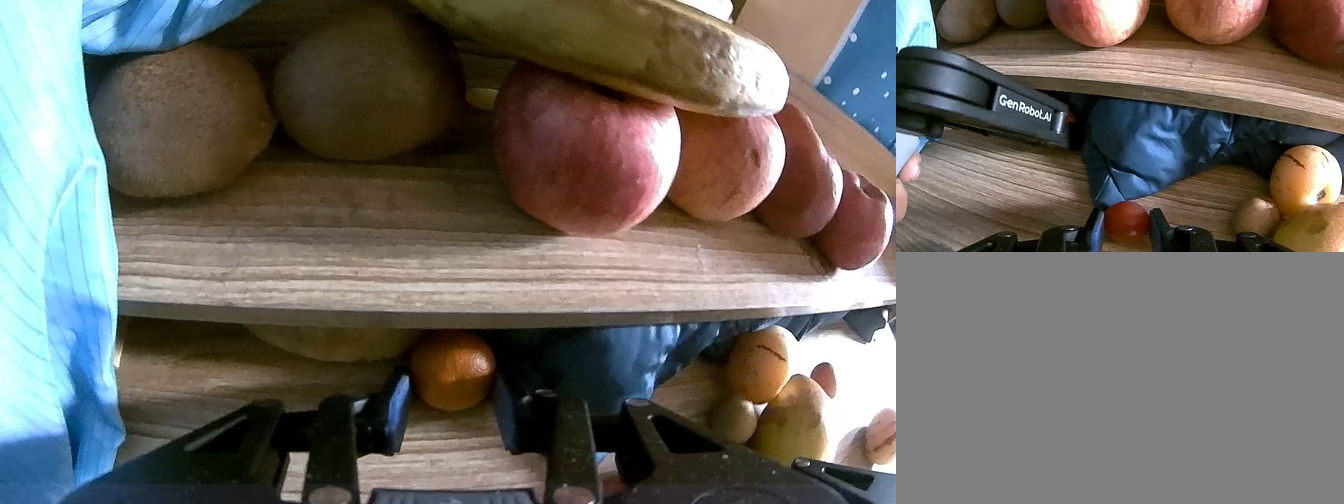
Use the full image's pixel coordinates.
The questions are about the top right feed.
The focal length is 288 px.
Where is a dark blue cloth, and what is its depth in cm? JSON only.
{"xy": [1155, 147], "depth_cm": 17.0}
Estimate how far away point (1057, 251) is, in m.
0.08
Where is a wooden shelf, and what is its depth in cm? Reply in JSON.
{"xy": [1182, 74], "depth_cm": 15.7}
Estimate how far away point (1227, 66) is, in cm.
15.7
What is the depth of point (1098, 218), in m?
0.12
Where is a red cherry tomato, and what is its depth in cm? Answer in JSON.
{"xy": [1126, 221], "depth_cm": 13.3}
